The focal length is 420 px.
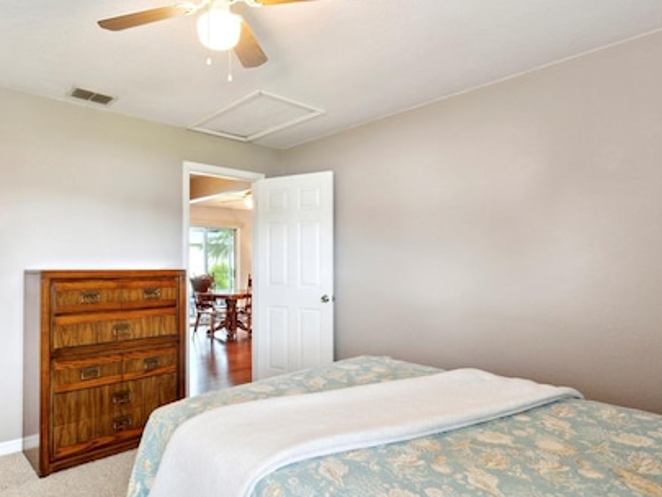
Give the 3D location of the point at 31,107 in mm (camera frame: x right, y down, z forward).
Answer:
(-1982, -941, 2486)

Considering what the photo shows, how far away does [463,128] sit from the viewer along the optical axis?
3061 millimetres

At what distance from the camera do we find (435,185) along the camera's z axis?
126 inches

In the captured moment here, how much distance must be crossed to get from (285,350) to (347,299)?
72 centimetres

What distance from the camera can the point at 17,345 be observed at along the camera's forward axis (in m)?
2.37

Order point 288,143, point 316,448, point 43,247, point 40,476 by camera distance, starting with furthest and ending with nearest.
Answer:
point 288,143
point 43,247
point 40,476
point 316,448

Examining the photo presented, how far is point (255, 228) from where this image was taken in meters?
3.97

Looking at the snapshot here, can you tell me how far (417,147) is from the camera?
328cm

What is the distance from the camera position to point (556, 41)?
8.10ft

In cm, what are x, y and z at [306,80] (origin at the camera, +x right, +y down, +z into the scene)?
(-18, -105, 269)

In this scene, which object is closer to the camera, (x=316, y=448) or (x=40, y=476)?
(x=316, y=448)

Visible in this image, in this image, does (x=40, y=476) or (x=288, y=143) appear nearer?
(x=40, y=476)

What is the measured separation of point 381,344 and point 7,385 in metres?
2.66

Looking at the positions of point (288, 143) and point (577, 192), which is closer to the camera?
point (577, 192)

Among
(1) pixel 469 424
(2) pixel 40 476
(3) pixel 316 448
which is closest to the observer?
(3) pixel 316 448

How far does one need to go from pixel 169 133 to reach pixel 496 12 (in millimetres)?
2350

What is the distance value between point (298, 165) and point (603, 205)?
7.86 ft

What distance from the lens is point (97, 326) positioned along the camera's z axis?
7.65 ft

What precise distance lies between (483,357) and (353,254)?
1239mm

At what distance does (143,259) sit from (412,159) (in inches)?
86.0

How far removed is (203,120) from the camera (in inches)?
126

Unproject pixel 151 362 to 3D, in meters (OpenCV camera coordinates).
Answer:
(-1.20, 0.76, 2.59)

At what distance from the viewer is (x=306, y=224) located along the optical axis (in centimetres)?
371
